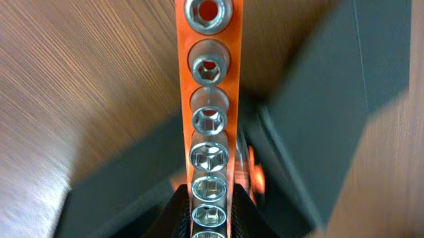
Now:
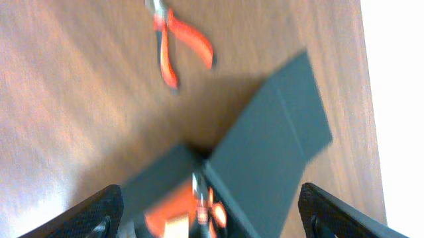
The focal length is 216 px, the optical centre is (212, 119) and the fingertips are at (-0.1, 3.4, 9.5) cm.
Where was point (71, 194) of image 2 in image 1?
[74, 154]
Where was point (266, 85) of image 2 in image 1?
[342, 3]
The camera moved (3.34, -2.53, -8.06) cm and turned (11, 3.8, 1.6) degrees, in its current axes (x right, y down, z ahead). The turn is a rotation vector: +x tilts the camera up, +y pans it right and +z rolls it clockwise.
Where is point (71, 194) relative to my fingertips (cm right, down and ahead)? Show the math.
In image 1: (74, 154)
Lens distortion: small
Corrected for the turn = (74, 154) rotated by (-11, -3.8, -1.6) degrees = (46, 206)
Shift in x = 46 - 71 = -25 px
Pixels from centre = 46 - 212 = -166 px
Depth = (focal length × move right - pixels from centre × move ahead) / shift = (216 × 3.34 - (-166) × (-8.06)) / (-25) = (721.44 - 1337.96) / (-25) = -616.52 / (-25) = 24.7 cm
Right of the camera ≈ -16.4 cm
Down from the camera ≈ 8.7 cm
From the fingertips = (right, down, depth) - fingertips = (-16.4, 8.7, 24.7) - (-0.1, 3.4, 9.5) = (-16.3, 5.3, 15.2) cm
Would the fingertips close on that exact spot? no
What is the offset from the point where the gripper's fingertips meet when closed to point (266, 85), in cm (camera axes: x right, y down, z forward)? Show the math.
In image 1: (342, 3)
Lens distortion: small
Corrected for the turn = (342, 3) rotated by (-11, -3.8, -1.6) degrees = (312, 52)
Shift in x = 312 - 266 = 46 px
Pixels from centre = 312 - 212 = 100 px
Depth = (focal length × move right - pixels from centre × move ahead) / shift = (216 × 3.34 - 100 × (-8.06)) / 46 = (721.44 - (-806)) / 46 = 1527.44 / 46 = 33.2 cm
Right of the camera = (x - centre x) × depth / focal length = (266 - 212) × 33.2 / 216 = 8.3 cm
Down from the camera = (y - centre y) × depth / focal length = (85 - 119) × 33.2 / 216 = -5.2 cm
From the fingertips = (right, down, depth) - fingertips = (8.3, -5.2, 33.2) - (-0.1, 3.4, 9.5) = (8.4, -8.6, 23.7) cm
Would the fingertips close on that exact spot? no
